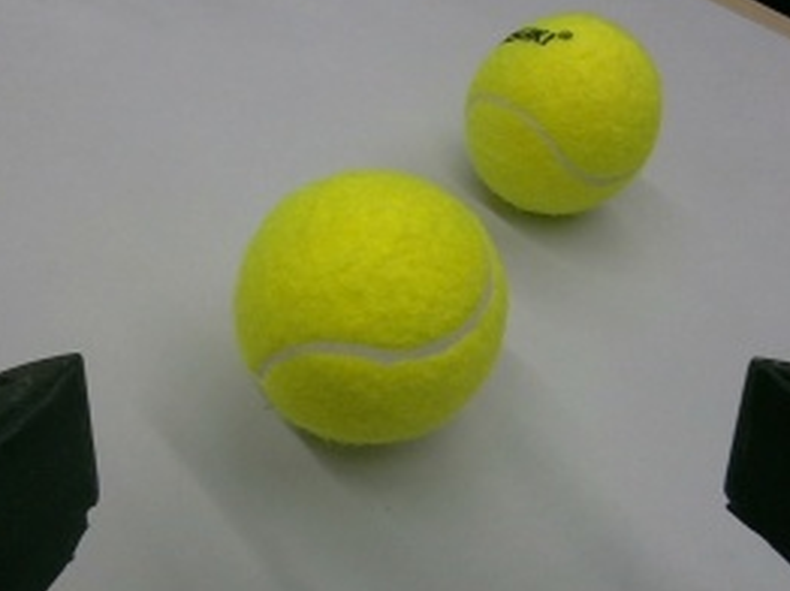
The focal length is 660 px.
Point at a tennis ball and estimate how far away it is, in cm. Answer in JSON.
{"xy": [372, 287], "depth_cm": 13.2}
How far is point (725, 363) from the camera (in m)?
0.213
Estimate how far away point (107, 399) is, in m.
0.175
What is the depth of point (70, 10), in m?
0.289
